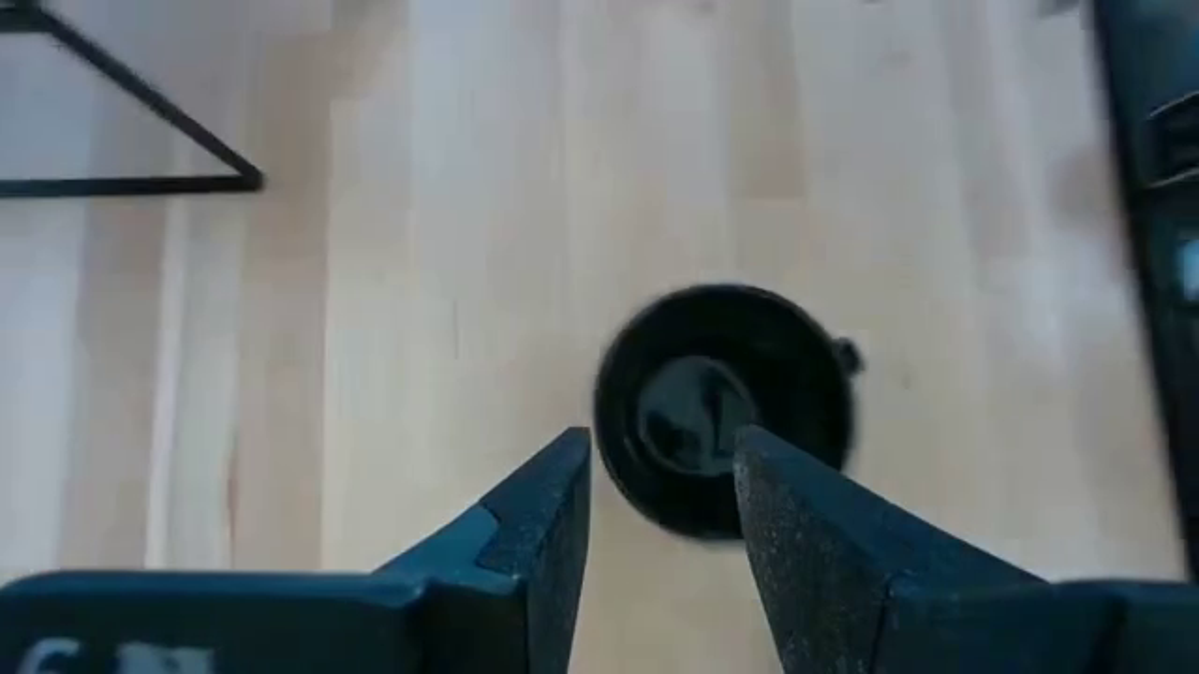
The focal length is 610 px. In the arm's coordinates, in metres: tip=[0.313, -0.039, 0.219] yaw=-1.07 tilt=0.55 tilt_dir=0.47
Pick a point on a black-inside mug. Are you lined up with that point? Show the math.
Black-inside mug: pixel (725, 364)
Spot straight below the gripper: (619, 463)
Error right in the picture ≈ 0.051 m
Error up in the picture ≈ 0.047 m
Picture right, in the arm's axes = (cos(yaw), sin(yaw)) = (cos(-1.07), sin(-1.07)) = (0.480, -0.877)
Picture up, in the arm's axes = (-sin(yaw), cos(yaw)) = (0.877, 0.480)
Move = error right × picture right + error up × picture up = 0.051 × (0.480, -0.877) + 0.047 × (0.877, 0.480) = (0.066, -0.022) m
Goal = tip + move = (0.313, -0.039) + (0.066, -0.022) = (0.379, -0.061) m
Distance to move = √(0.066² + (-0.022)²) = 0.070 m
Lined up (within 0.02 m)? 0.070 ≥ 0.02, so no
